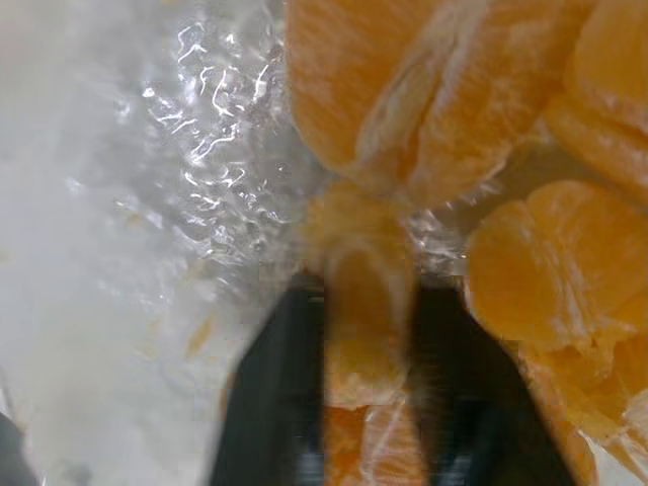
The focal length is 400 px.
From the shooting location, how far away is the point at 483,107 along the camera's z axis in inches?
2.71

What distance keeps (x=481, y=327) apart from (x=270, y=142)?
0.06 m

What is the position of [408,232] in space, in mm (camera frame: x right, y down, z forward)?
(17, -2, 81)

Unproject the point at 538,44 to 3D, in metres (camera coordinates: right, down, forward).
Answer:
(0.035, -0.033, 0.064)

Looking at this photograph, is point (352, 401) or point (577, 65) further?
point (352, 401)

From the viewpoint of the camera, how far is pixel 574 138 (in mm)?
70

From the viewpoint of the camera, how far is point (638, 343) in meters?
0.08

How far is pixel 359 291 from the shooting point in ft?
0.27

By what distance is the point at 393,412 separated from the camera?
9.0cm

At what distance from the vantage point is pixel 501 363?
0.07 metres

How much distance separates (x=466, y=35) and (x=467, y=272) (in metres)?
0.05

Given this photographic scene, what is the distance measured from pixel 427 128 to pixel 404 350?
44 millimetres

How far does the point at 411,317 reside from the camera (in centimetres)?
7.9

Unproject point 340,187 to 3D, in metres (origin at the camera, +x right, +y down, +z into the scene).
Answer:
(0.004, -0.012, 0.086)

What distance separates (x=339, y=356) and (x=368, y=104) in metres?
0.05

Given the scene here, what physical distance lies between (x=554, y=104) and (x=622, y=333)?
47 millimetres

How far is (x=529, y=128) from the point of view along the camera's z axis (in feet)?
0.23

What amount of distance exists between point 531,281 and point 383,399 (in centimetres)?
3.9

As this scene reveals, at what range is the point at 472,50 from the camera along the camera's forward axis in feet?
0.22

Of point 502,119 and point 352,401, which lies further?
point 352,401
